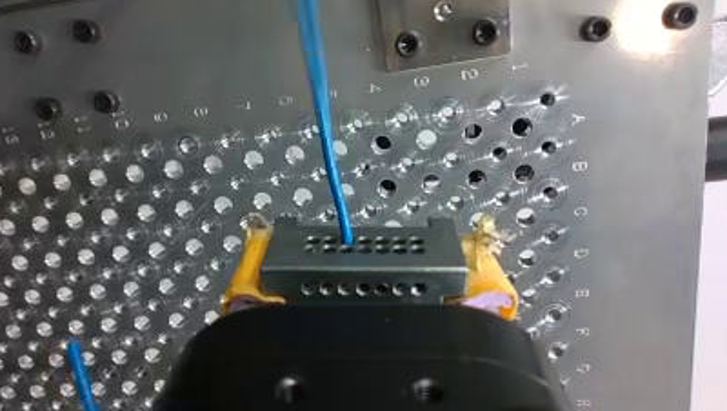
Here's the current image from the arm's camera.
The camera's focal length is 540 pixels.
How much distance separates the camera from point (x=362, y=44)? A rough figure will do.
23 cm
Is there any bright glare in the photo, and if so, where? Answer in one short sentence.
Yes, there is a bright reflection on the board near the top right.
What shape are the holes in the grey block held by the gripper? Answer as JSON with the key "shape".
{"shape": "round"}
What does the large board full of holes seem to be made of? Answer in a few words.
Grey metal
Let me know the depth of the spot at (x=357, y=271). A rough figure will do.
11 cm
